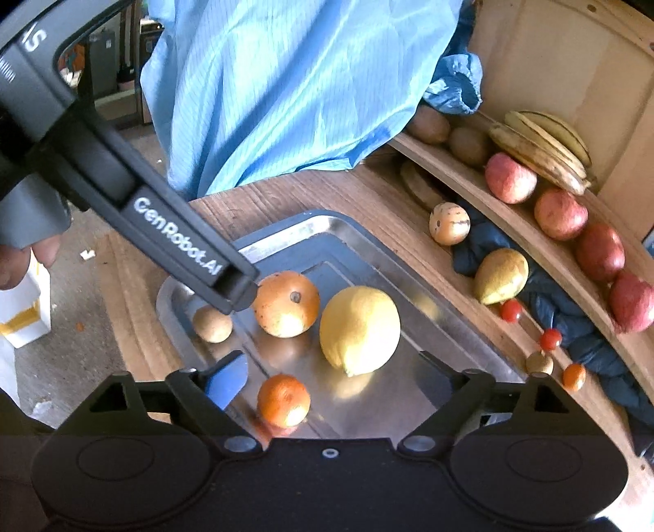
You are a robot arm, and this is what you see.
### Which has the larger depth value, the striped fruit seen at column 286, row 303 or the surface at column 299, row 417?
The striped fruit seen at column 286, row 303

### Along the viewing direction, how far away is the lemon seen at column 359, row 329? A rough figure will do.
19 cm

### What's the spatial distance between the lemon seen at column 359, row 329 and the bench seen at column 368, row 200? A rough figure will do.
23 cm

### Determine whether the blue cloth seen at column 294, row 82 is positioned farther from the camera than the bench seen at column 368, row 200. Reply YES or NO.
NO

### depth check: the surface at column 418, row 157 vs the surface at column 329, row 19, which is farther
The surface at column 418, row 157

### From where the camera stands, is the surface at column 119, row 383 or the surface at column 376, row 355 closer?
The surface at column 119, row 383

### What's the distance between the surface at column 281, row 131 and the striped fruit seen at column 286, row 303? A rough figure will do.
24 cm

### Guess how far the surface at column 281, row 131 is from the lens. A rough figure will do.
33 cm

